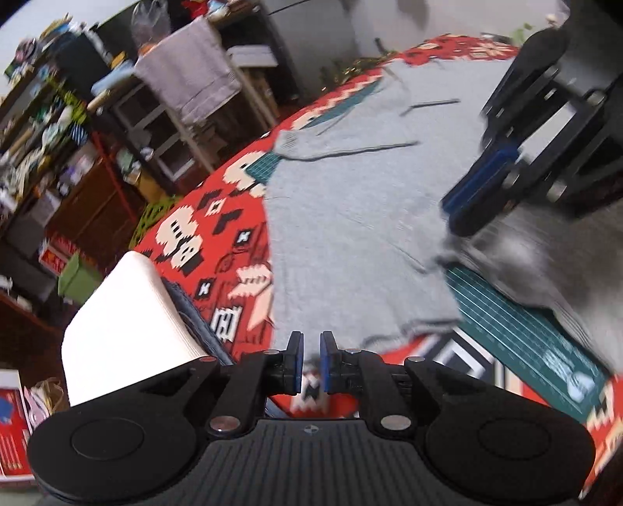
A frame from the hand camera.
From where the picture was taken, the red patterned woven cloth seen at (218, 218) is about 33.7cm away.
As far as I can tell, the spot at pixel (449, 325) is 17.8cm from the camera.
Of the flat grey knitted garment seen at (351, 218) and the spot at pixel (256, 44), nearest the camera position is the flat grey knitted garment seen at (351, 218).
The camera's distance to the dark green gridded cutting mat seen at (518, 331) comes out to 15.5cm.
